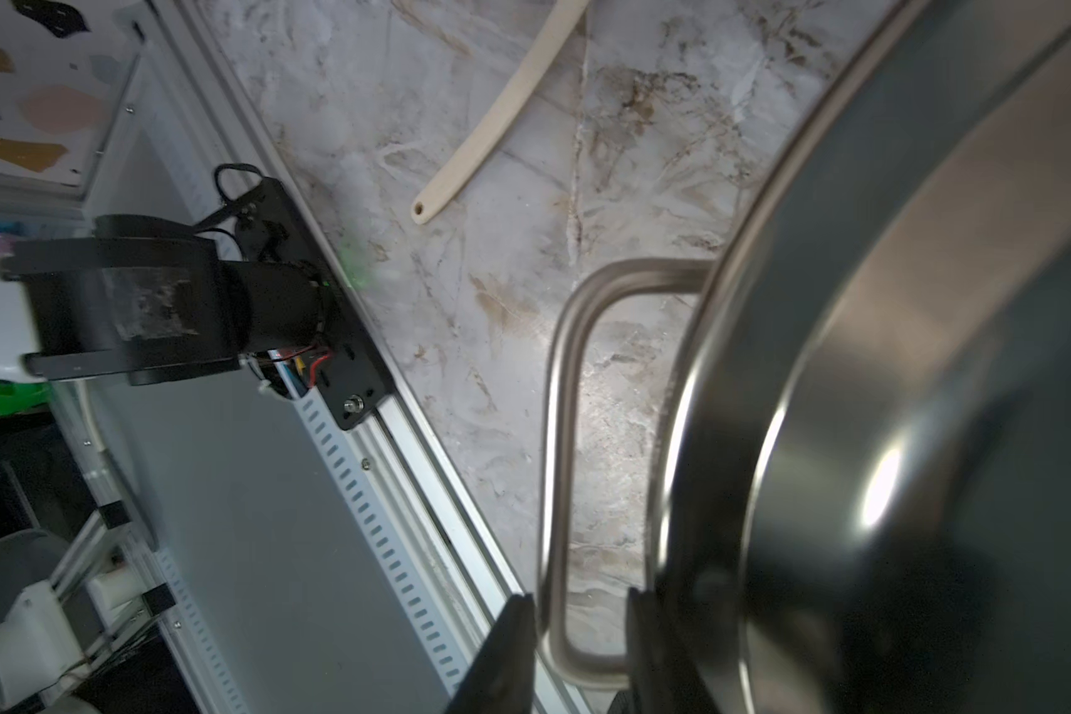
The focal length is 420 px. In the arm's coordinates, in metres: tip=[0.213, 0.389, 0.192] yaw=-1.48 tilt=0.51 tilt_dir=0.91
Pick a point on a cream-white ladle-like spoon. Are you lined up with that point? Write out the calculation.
Cream-white ladle-like spoon: at (474, 150)
Where the gripper would land: (586, 613)
Gap right in the image ~ -0.145 m
Gap up in the image ~ 0.163 m
Image right, in the arm's axes = (cos(yaw), sin(yaw)) = (cos(-1.48), sin(-1.48)) = (0.091, -0.996)
Image up, in the arm's axes = (-sin(yaw), cos(yaw)) = (0.996, 0.091)
Move = gap right * image right + gap up * image up = -0.145 * (0.091, -0.996) + 0.163 * (0.996, 0.091) = (0.149, 0.159) m
New position = tip + move = (0.213, 0.389) + (0.149, 0.159) = (0.362, 0.548) m
Distance to move = sqrt(0.149**2 + 0.159**2) = 0.218 m
Lined up (within 0.02 m)? 0.218 >= 0.02, so no
